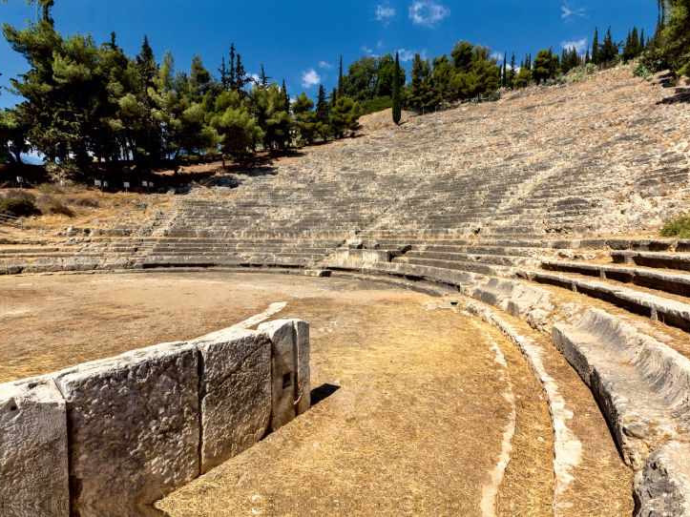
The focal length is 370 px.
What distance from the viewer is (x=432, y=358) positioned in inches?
195

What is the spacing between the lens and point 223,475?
2.63 metres

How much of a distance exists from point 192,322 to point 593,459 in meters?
6.10

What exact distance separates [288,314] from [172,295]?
3999mm

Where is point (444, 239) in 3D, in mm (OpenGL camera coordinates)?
(3651, 685, -13589)

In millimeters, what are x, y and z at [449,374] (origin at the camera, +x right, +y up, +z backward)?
(1234, -1368, -4382)

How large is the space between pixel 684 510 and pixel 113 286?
12.9 meters

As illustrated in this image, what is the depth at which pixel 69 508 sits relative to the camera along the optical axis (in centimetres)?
197

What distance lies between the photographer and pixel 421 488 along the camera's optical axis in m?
2.50

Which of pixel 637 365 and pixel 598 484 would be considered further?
pixel 637 365

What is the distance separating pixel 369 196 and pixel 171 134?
1585cm

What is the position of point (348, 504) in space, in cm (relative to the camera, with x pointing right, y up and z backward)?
(3, -156, -238)

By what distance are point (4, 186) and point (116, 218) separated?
29.4 ft

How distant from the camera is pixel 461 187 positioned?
17.6 meters

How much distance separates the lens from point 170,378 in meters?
2.40

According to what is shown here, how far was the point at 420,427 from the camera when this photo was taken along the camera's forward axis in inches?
128

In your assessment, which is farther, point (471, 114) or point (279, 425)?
point (471, 114)

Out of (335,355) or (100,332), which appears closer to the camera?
(335,355)

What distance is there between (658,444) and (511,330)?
12.0ft

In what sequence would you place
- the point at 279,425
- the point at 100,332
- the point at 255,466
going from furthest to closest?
the point at 100,332
the point at 279,425
the point at 255,466

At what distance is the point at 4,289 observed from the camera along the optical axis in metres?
10.7

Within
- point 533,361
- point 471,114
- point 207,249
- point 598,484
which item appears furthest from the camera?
point 471,114

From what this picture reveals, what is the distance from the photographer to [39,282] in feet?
40.1
